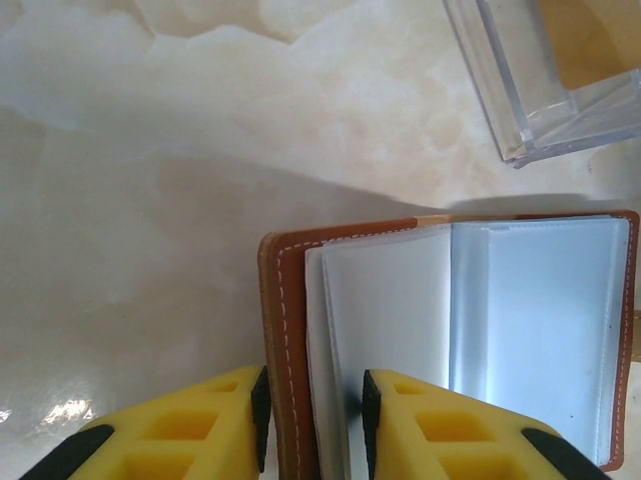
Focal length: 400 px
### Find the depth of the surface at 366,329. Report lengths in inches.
roughly 3.8 in

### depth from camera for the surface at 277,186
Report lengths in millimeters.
roughly 109 mm

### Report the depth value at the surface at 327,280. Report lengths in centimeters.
roughly 8.9 cm

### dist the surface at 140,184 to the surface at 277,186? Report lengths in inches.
roughly 1.4 in

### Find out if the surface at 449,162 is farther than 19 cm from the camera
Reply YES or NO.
NO

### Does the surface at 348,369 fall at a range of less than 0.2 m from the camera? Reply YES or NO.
YES

